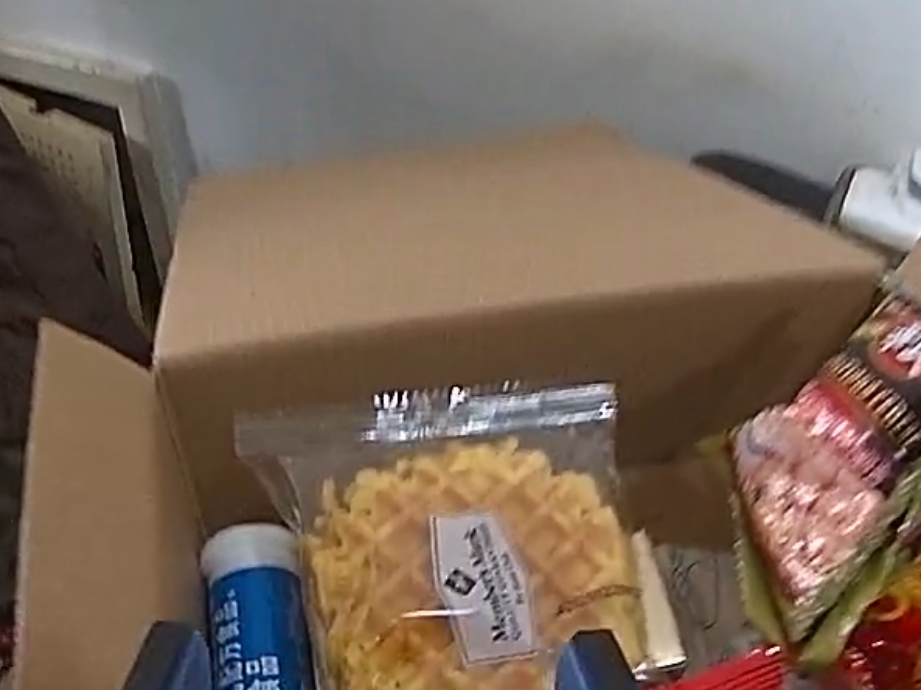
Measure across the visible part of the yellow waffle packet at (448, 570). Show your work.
Physical size ≈ 8.3 cm
Opposite edges: (306, 590), (631, 546)
Size in the image = √((631 − 306)² + (590 − 546)²) = 328 px
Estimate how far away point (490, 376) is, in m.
0.278
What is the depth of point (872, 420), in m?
0.201
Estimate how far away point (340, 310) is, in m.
0.270
